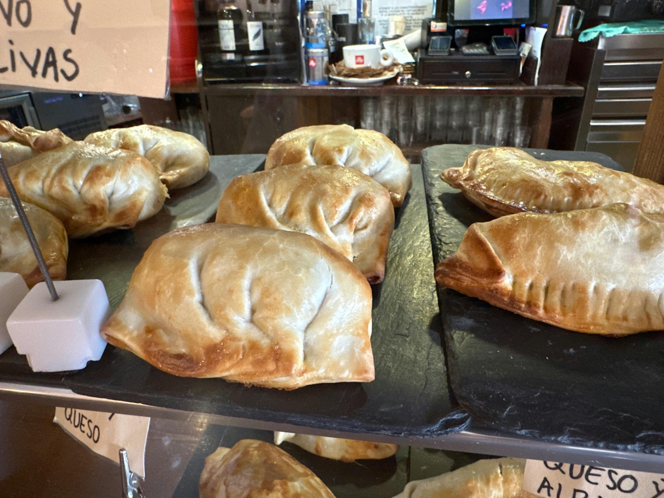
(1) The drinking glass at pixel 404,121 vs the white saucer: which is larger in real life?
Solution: The white saucer
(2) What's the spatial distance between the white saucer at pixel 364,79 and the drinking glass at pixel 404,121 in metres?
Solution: 0.15 m
